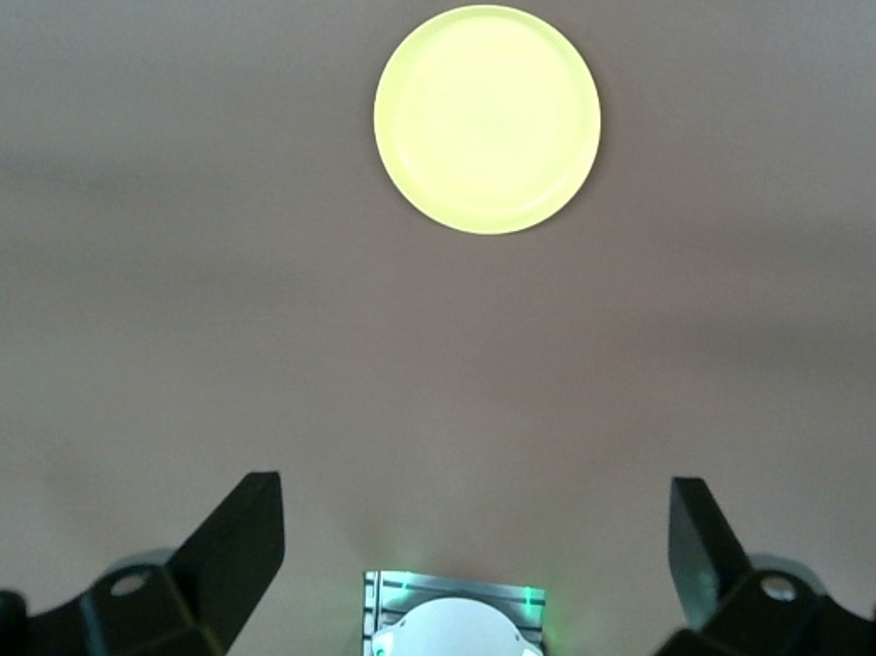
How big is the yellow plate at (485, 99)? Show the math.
Real span ~ 18.5 cm
Opposite edges: (487, 5), (487, 233)
Apparent span = 233 - 5 = 228 px
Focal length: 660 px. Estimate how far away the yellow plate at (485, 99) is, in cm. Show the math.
Depth = focal length * real span / apparent span = 660 * 18.5 / 228 = 53.6 cm
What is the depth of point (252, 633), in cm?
73.2
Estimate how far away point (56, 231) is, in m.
0.594
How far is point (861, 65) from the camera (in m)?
0.526
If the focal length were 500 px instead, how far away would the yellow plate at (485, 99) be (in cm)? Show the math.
Depth = focal length * real span / apparent span = 500 * 18.5 / 228 = 40.6 cm
